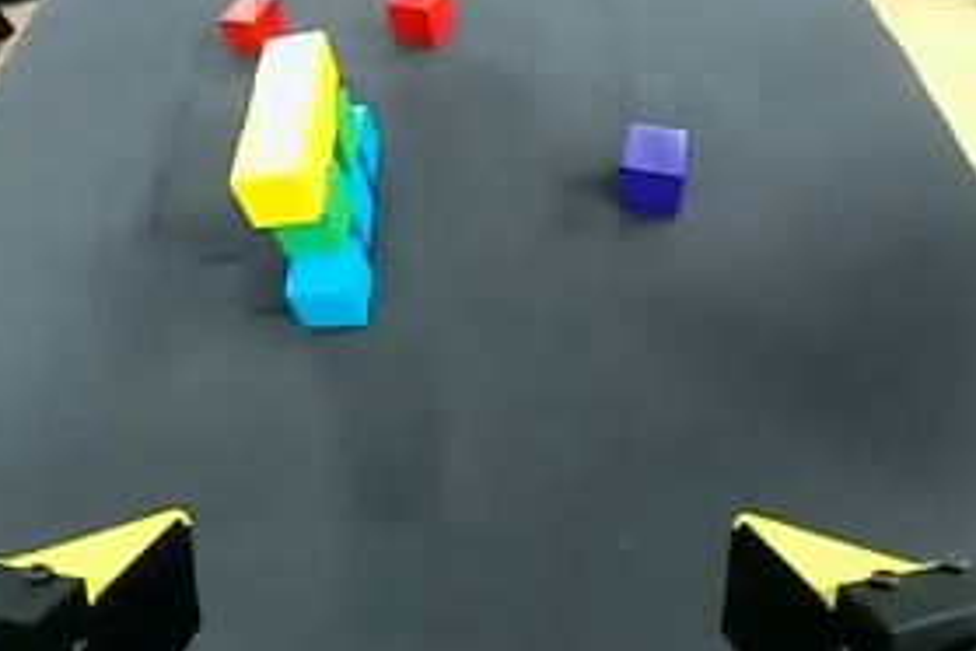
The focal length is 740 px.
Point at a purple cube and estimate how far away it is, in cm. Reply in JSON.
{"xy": [652, 173], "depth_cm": 33.1}
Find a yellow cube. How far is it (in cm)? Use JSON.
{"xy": [288, 145], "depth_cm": 28.7}
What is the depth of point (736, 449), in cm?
27.8
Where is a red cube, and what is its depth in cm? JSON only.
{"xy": [418, 12], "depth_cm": 43.1}
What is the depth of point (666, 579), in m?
0.253
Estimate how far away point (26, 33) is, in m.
0.570
